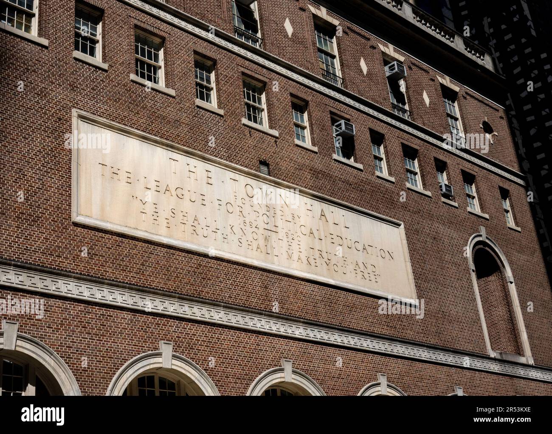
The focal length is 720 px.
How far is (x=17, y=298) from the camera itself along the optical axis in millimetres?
16453

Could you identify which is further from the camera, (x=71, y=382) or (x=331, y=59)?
(x=331, y=59)

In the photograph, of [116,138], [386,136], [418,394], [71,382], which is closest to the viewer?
[71,382]

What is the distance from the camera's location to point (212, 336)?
2002 centimetres

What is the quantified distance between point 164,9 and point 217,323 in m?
10.7

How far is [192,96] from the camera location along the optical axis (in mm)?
23156

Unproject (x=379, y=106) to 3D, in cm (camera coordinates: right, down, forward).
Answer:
(439, -469, 3031)

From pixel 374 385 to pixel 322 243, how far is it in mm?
5056

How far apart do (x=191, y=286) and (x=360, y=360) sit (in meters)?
6.93

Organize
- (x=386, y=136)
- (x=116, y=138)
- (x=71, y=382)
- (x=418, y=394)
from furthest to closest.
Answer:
(x=386, y=136) > (x=418, y=394) > (x=116, y=138) > (x=71, y=382)

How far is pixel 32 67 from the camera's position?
1917cm

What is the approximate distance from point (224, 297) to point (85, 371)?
506 centimetres

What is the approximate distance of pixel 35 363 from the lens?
16.5 metres

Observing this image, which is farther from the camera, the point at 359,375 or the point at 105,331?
the point at 359,375

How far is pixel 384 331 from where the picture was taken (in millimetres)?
25250

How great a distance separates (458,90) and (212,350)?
2223 centimetres

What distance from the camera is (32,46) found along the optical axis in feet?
63.8

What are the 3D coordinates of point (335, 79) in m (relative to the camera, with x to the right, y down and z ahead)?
(2.45, -5.71, 29.64)

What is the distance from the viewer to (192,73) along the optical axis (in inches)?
930

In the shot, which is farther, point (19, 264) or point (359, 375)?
point (359, 375)

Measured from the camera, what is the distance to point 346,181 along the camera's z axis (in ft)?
88.5

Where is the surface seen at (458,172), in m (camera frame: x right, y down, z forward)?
(8.43, -2.04, 33.06)
